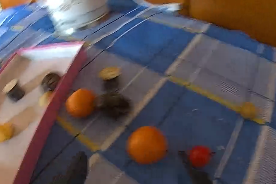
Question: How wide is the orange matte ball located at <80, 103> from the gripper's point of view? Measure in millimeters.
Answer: approximately 43 millimeters

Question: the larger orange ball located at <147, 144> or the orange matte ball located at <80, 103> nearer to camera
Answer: the larger orange ball

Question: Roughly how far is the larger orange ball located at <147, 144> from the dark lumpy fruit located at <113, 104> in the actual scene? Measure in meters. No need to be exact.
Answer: approximately 0.07 meters

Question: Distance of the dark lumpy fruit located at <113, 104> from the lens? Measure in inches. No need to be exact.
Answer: approximately 9 inches

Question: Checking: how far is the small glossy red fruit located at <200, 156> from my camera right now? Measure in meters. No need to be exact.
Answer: approximately 0.18 meters

